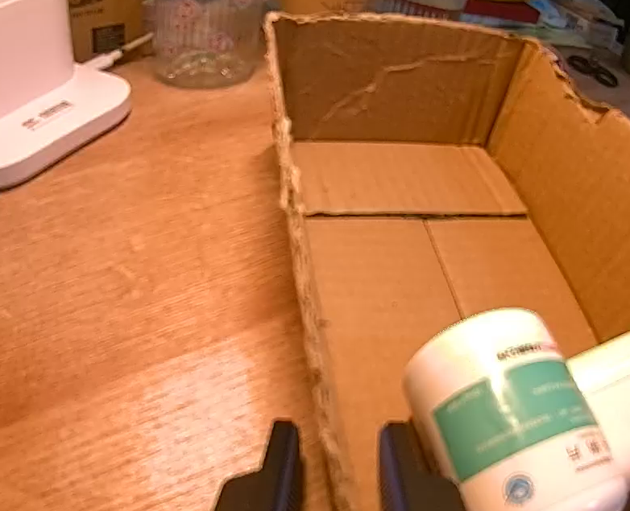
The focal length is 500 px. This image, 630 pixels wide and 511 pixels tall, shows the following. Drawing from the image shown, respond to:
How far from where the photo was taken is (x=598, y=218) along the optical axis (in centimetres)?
16.7

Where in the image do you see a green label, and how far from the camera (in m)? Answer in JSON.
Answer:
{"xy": [505, 430], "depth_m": 0.093}

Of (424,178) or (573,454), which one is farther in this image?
(424,178)

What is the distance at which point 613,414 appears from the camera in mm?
109

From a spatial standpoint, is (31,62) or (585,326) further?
(31,62)

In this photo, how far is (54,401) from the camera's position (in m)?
0.123

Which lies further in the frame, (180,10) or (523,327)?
(180,10)

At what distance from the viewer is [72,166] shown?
200 millimetres

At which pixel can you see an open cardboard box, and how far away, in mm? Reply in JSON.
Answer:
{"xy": [618, 183], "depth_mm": 157}

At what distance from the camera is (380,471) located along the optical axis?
11.5 cm

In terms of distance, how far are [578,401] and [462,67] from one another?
166 millimetres

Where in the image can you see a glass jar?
(209, 5)

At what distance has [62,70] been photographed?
0.226m

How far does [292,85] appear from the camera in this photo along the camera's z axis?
21.0 centimetres

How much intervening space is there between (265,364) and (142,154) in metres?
0.121

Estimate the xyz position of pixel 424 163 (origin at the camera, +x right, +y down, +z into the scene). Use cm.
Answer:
(5.1, -4.4, 22.6)

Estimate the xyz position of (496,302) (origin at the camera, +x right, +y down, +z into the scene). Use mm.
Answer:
(66, 16, 172)

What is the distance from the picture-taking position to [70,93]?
225 mm

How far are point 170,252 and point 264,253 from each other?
3.4cm

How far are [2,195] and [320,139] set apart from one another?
0.480ft
